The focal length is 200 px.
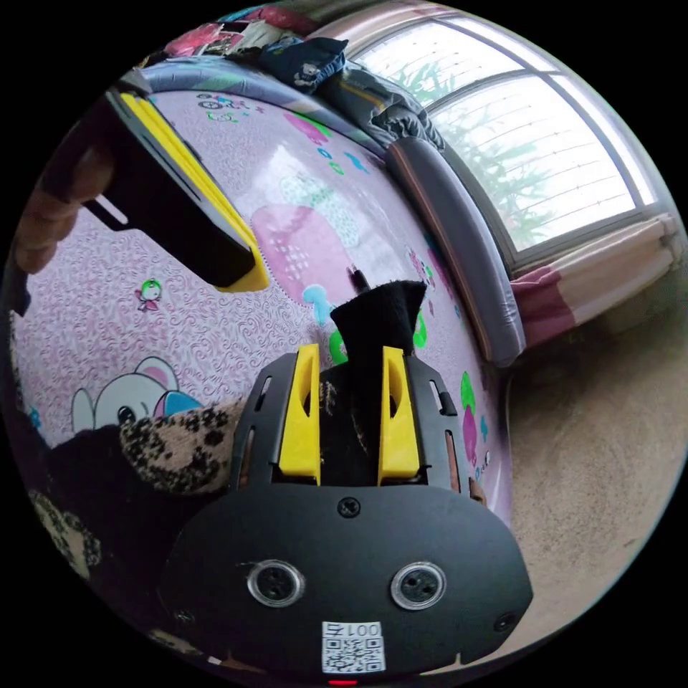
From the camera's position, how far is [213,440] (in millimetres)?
111

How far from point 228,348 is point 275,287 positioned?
0.273ft

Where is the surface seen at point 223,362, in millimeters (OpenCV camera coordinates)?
(-99, 11, 152)

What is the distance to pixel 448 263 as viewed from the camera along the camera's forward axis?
723 millimetres

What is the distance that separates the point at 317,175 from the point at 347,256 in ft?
0.70

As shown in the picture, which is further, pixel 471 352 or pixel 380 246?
pixel 471 352

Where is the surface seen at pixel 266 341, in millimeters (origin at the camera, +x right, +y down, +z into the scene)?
(-71, -7, 182)

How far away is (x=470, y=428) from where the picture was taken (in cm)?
50.5

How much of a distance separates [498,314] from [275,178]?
86.5 cm

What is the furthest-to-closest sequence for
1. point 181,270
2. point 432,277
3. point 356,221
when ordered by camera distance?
point 432,277, point 356,221, point 181,270

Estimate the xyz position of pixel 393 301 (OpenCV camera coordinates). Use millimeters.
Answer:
(48, -44, 183)

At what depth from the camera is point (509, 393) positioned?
0.96m

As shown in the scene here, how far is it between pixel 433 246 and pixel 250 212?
71.0 cm

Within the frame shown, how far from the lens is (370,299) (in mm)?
186

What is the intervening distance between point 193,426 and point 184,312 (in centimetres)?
9.4

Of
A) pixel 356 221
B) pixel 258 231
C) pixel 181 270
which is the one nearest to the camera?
pixel 181 270

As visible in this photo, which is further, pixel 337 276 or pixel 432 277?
pixel 432 277

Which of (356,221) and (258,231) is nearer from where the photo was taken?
(258,231)

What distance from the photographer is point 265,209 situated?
0.22m

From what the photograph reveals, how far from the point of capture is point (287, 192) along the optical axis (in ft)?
0.83

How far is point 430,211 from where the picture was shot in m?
0.66

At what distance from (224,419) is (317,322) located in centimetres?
14.1

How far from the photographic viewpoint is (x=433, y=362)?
40.9 centimetres
